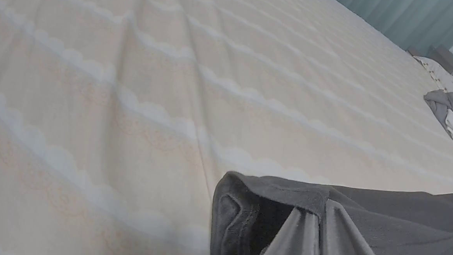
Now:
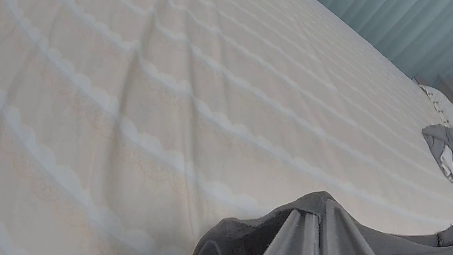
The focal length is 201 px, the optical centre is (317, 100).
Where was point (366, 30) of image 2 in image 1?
[355, 5]
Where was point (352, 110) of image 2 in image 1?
[357, 75]
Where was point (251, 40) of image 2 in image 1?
[247, 11]
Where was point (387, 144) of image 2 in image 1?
[395, 107]
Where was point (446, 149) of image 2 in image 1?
[449, 112]
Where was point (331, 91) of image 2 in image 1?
[334, 58]
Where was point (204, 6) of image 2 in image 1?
out of view
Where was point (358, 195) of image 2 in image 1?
[377, 155]
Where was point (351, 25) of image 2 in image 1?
[340, 2]
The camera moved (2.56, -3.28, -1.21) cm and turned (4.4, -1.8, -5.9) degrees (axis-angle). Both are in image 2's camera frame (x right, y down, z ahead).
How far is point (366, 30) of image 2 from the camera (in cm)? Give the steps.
In image 1: (355, 5)
Lens distortion: too large to triangulate
Depth by eye: about 150.6 cm
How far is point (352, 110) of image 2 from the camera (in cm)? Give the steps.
In image 1: (357, 75)
Lens distortion: small
With the camera's turn undone = (357, 75) rotated by (-4.4, 1.8, 5.9) degrees = (365, 95)
Parallax in y = 95 - 110 = -15 px
Pixels from centre = 95 - 100 = -5 px
Depth = (focal length * move down - pixels from centre * move ahead) / parallax = (201 * (-3.28) - (-5) * (-1.21)) / (-15) = (-659.28 - 6.05) / (-15) = -665.33 / (-15) = 44.4 cm
